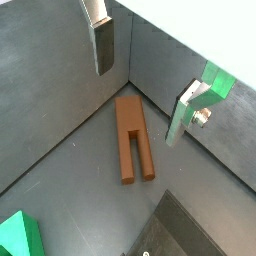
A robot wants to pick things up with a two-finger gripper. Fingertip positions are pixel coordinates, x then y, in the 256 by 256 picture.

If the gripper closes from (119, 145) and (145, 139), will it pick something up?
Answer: No

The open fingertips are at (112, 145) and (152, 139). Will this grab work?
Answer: Yes

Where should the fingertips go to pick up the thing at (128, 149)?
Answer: [[112, 140], [151, 134]]

